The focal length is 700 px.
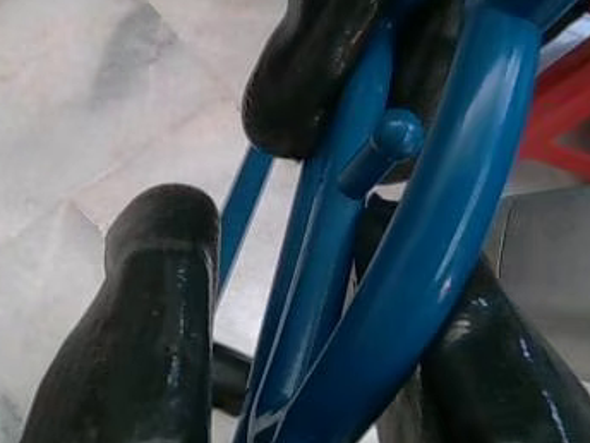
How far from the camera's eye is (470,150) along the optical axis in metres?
0.064

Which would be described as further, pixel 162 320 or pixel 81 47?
pixel 81 47

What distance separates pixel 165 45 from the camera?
3.147ft

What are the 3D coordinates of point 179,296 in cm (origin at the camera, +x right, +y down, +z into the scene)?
(-1.2, 0.7, 7.0)

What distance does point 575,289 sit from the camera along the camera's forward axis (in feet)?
1.015

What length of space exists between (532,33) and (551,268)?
10.73 inches

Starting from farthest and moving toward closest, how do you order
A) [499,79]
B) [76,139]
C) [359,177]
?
1. [76,139]
2. [359,177]
3. [499,79]

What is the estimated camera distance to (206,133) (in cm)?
94.0

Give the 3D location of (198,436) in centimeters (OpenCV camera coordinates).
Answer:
(-0.9, 1.9, 6.3)

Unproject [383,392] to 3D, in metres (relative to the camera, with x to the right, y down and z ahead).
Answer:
(0.008, 0.016, 0.068)

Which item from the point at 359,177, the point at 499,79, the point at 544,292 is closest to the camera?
the point at 499,79

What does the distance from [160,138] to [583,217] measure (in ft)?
2.230

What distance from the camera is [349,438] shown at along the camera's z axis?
72 mm

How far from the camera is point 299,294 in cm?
9.5

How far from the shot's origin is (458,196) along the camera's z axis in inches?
2.57

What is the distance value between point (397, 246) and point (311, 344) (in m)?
0.026

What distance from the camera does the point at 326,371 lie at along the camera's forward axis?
0.231 feet

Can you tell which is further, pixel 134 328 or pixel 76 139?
pixel 76 139

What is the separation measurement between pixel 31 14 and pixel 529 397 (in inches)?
38.22

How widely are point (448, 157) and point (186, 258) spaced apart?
0.097 ft

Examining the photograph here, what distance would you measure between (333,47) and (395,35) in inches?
0.46

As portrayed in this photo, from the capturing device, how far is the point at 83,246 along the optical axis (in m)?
0.846

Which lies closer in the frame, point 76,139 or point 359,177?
point 359,177
